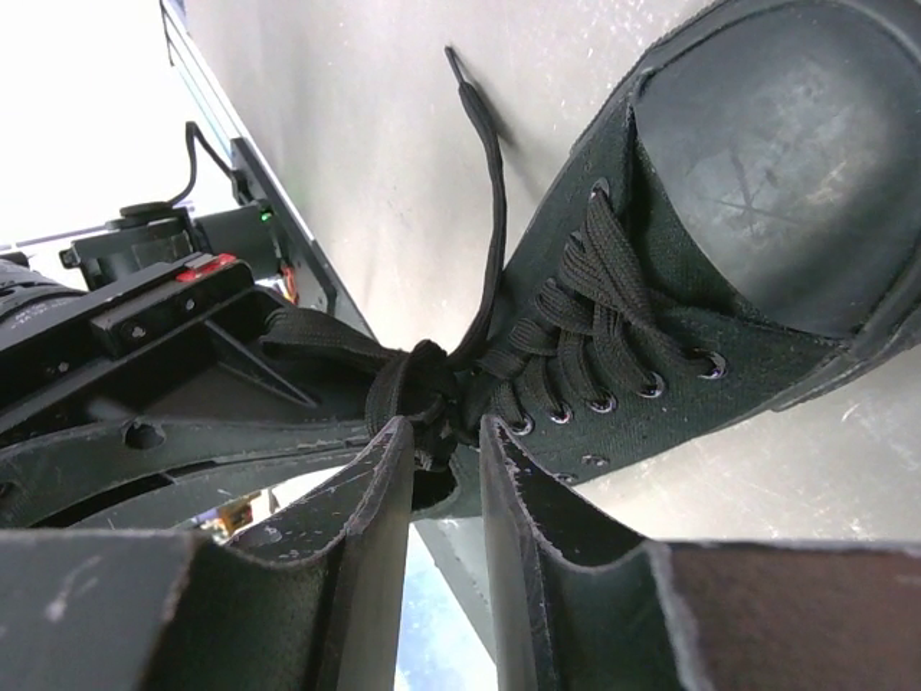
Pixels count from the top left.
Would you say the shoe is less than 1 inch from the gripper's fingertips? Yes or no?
No
